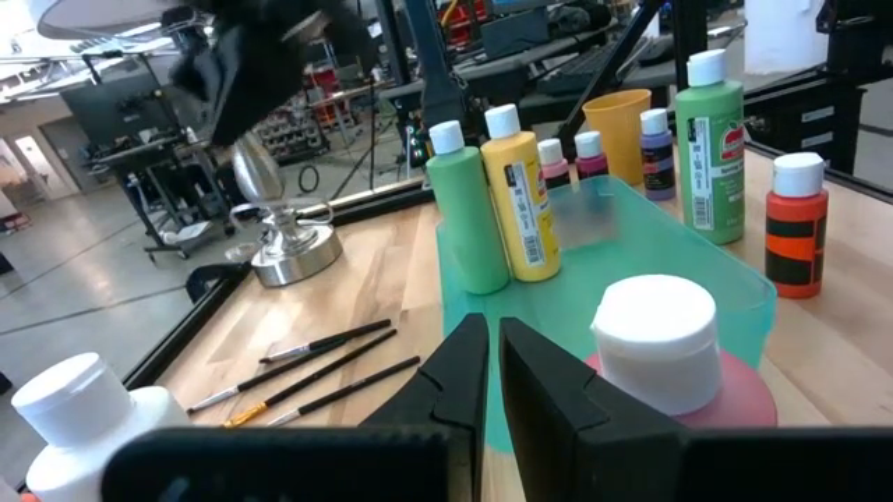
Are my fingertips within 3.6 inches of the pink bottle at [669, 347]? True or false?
true
